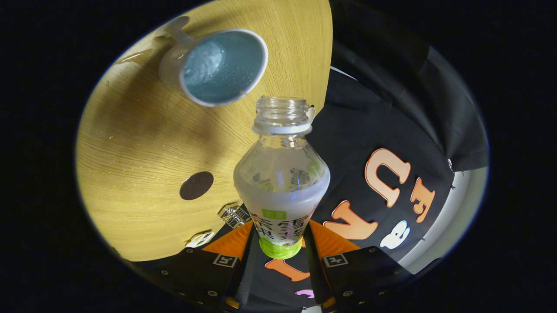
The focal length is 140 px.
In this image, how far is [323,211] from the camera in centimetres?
65.1

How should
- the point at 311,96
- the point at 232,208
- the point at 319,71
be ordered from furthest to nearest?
the point at 232,208, the point at 311,96, the point at 319,71

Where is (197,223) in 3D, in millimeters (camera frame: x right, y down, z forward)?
(-334, 276, 440)

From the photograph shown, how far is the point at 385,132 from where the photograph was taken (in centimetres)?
71.3

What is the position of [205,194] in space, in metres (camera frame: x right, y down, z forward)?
(-0.228, 0.112, 0.371)

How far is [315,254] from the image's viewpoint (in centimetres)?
7.8

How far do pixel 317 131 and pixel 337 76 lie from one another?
541 millimetres

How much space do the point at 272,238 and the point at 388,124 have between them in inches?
39.57

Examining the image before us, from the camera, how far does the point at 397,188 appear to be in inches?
24.45

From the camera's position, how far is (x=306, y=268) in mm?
567

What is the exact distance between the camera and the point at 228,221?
51.5 centimetres

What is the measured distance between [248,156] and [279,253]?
0.133 meters

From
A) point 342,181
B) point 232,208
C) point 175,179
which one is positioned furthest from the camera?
point 342,181

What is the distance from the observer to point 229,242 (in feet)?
0.307

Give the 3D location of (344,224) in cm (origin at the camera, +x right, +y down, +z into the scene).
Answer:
(31.8, 36.9, 61.4)

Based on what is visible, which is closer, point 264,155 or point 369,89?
point 264,155

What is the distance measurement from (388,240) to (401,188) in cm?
38.0

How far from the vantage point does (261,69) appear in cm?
9.3

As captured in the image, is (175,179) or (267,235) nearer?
(267,235)

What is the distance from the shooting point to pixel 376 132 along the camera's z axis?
0.723m

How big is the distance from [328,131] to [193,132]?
70.9 cm

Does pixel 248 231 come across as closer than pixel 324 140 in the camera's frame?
Yes

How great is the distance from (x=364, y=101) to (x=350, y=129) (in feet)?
0.979
